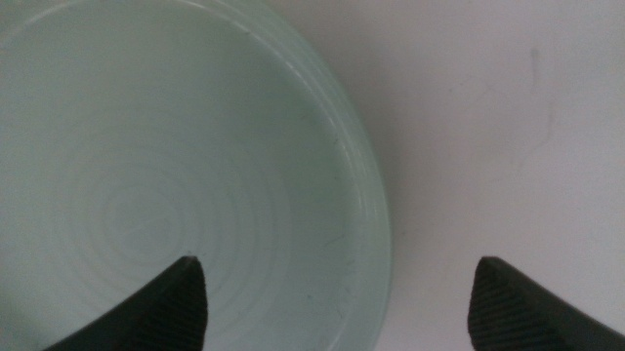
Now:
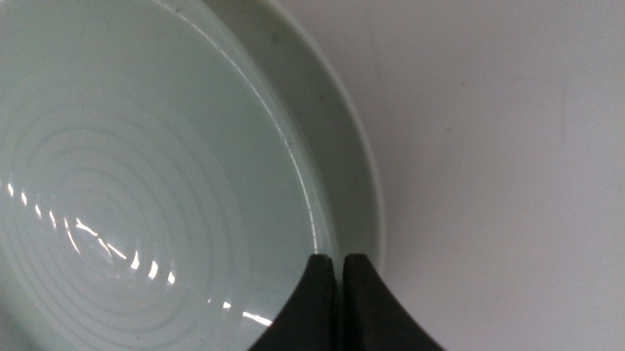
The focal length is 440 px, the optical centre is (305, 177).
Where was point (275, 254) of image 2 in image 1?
out of view
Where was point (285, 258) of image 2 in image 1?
out of view
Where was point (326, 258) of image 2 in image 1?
on the gripper
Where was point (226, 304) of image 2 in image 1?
out of view
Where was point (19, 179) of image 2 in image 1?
out of view
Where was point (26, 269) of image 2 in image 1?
out of view
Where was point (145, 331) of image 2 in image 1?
out of view
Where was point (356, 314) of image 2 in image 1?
on the gripper
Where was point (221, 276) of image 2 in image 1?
out of view
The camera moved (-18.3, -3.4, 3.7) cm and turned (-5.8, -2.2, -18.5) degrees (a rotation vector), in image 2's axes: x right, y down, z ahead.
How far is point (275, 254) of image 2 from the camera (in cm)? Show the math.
Same point in image 1: out of view, so can't triangulate
Depth by eye: about 14.8 cm
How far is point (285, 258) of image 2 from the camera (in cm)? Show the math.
Same point in image 1: out of view, so can't triangulate
Depth by eye: about 14.7 cm
